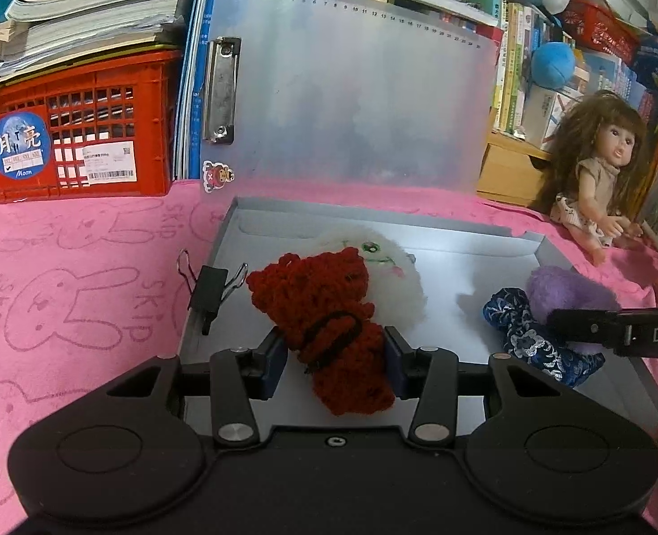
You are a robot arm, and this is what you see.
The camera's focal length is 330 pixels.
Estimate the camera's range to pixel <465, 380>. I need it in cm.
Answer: 9.0 cm
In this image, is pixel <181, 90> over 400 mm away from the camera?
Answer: no
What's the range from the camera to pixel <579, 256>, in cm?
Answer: 34.5 cm
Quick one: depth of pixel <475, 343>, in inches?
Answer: 8.0 in
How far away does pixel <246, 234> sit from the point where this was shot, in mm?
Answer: 247 mm
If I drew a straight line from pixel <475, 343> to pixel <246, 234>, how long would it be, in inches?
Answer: 7.2 in
